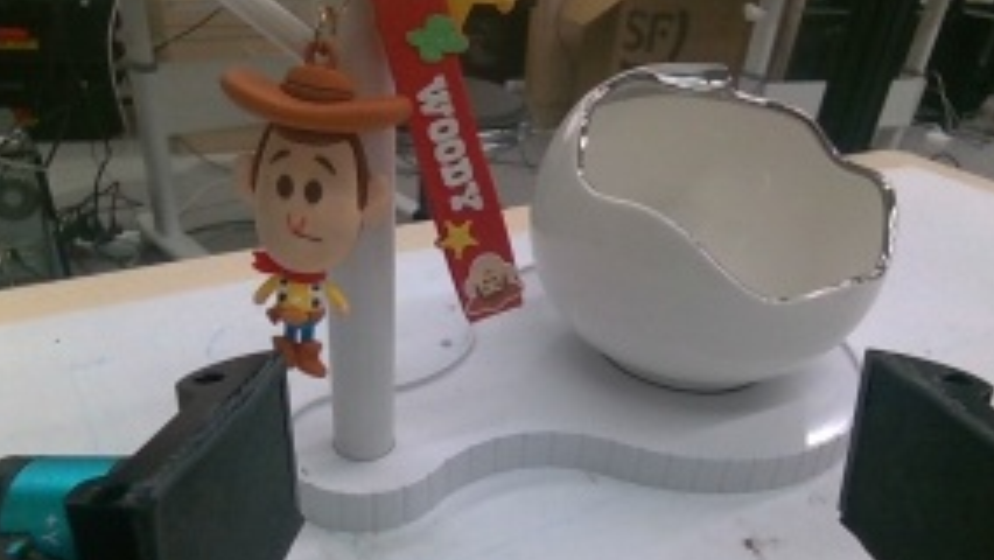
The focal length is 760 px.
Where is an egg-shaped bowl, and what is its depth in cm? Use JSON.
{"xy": [715, 215], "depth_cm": 34.3}
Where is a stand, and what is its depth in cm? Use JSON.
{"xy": [586, 446], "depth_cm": 27.1}
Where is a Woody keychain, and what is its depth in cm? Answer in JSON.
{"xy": [295, 204], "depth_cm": 17.0}
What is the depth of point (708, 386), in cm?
28.8
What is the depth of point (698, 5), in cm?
240.0
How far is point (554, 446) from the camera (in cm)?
27.1
